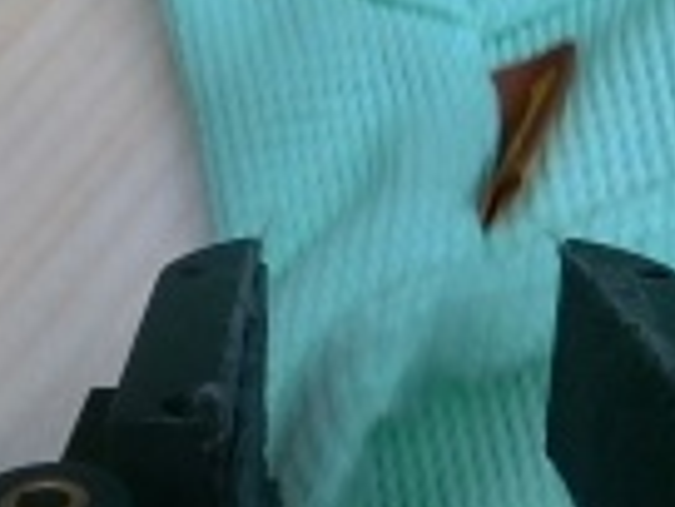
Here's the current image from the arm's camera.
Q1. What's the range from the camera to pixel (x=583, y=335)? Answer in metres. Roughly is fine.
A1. 0.09 metres

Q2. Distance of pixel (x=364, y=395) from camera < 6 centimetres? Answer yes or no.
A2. No

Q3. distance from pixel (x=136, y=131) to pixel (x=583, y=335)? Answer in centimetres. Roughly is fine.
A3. 9 centimetres

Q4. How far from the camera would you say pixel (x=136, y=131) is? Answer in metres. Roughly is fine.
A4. 0.16 metres

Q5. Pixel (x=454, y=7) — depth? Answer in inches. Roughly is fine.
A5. 6 inches

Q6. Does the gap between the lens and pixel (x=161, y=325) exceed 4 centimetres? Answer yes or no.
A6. Yes

